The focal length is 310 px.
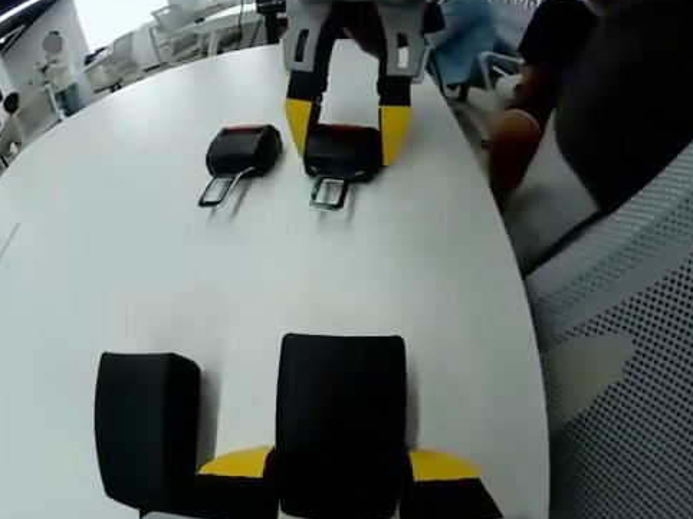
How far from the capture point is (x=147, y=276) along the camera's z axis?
0.17m

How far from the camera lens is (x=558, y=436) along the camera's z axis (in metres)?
0.13

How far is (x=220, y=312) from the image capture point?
0.16 metres

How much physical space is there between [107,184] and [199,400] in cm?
25.4

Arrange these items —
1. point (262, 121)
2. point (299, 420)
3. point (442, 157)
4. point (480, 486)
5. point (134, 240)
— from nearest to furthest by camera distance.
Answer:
point (480, 486)
point (299, 420)
point (134, 240)
point (442, 157)
point (262, 121)

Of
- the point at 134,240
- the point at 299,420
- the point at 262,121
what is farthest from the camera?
the point at 262,121

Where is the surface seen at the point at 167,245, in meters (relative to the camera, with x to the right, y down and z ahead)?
(-0.122, -0.014, 0.184)

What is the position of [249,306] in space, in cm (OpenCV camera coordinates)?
(-5.3, 2.5, 15.8)

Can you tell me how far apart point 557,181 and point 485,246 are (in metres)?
0.10

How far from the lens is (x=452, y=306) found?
16.0 centimetres

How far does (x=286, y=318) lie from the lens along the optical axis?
6.09 inches

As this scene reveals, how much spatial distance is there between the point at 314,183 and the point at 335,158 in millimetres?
25

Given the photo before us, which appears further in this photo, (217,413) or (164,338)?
(164,338)

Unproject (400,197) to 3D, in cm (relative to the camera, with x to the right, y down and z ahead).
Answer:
(3.7, -4.3, 20.7)

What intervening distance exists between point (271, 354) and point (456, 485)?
0.11 meters

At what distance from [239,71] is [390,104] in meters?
0.33

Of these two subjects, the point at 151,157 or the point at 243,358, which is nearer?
the point at 243,358

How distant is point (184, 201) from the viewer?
208 mm

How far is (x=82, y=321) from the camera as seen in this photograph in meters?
0.15

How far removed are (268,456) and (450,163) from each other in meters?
0.24

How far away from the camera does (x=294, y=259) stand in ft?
0.58

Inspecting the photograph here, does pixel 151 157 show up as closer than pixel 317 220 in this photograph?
No

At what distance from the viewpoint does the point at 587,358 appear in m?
0.13
